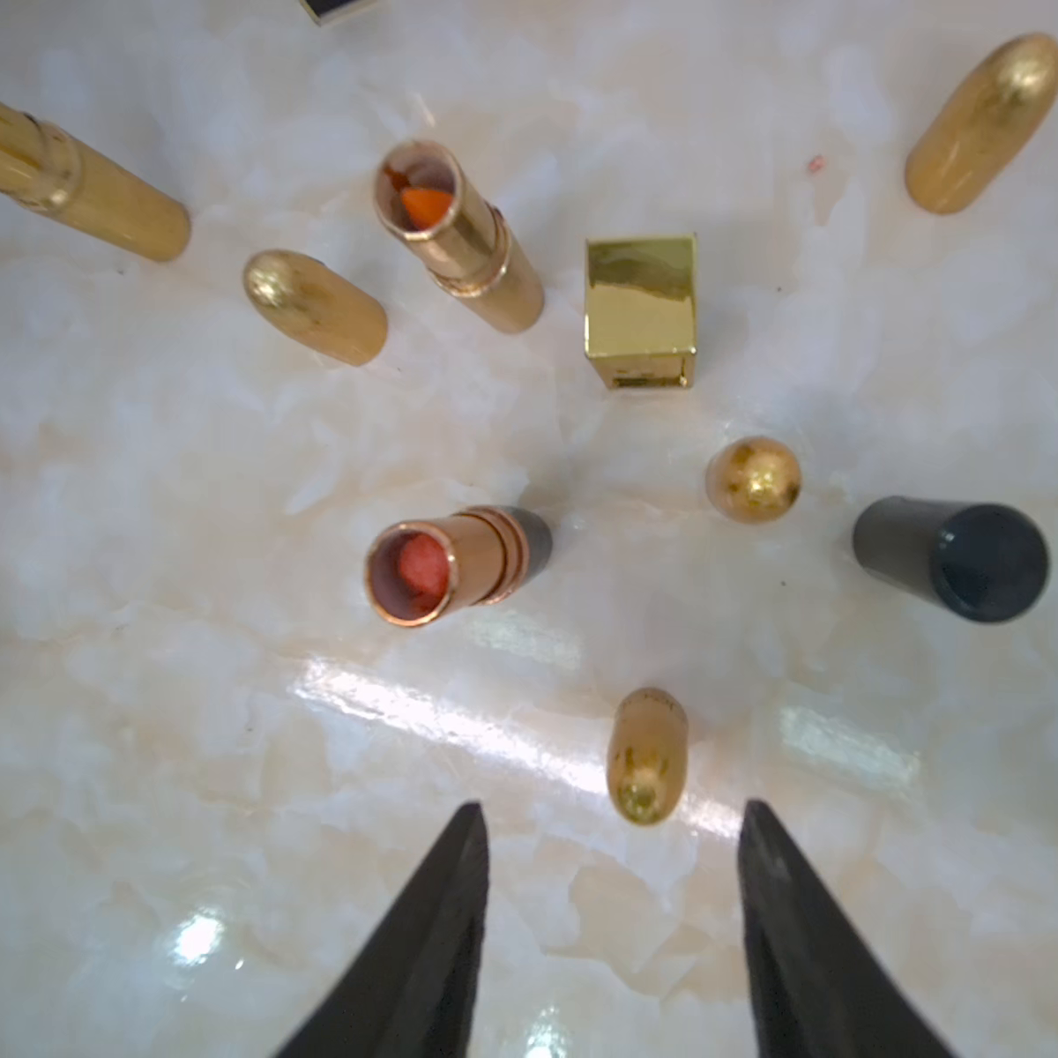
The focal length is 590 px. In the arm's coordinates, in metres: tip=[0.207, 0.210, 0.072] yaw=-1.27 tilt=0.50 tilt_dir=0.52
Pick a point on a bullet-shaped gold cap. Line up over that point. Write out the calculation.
Bullet-shaped gold cap: at (310, 302)
Spot straight below the gripper: (629, 785)
Gap right in the picture ≈ -0.073 m
Gap up in the picture ≈ 0.094 m
Picture right, in the arm's axes = (cos(yaw), sin(yaw)) = (cos(-1.27), sin(-1.27)) = (0.296, -0.955)
Picture up, in the arm's axes = (-sin(yaw), cos(yaw)) = (0.955, 0.296)
Move = gap right × picture right + gap up × picture up = -0.073 × (0.296, -0.955) + 0.094 × (0.955, 0.296) = (0.068, 0.098) m
New position = tip + move = (0.207, 0.210) + (0.068, 0.098) = (0.275, 0.308) m
Length of the move = √(0.068² + 0.098²) = 0.119 m
Lined up to begin with (within 0.02 m)? 0.119 ≥ 0.02, so no
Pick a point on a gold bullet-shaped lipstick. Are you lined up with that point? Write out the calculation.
Gold bullet-shaped lipstick: at (998, 104)
Spot straight below the gripper: (629, 785)
Gap right in the picture ≈ 0.071 m
Gap up in the picture ≈ 0.125 m
Picture right, in the arm's axes = (cos(yaw), sin(yaw)) = (cos(-1.27), sin(-1.27)) = (0.296, -0.955)
Picture up, in the arm's axes = (-sin(yaw), cos(yaw)) = (0.955, 0.296)
Move = gap right × picture right + gap up × picture up = 0.071 × (0.296, -0.955) + 0.125 × (0.955, 0.296) = (0.140, -0.031) m
New position = tip + move = (0.207, 0.210) + (0.140, -0.031) = (0.347, 0.179) m
Length of the move = √(0.140² + (-0.031)²) = 0.143 m
Lined up (within 0.02 m)? 0.143 ≥ 0.02, so no
